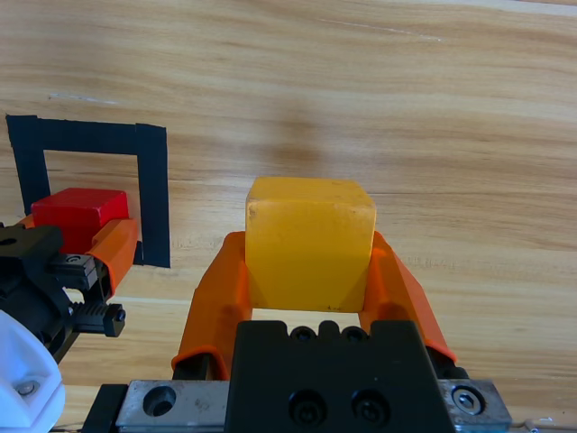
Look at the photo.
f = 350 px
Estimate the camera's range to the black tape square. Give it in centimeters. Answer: 23
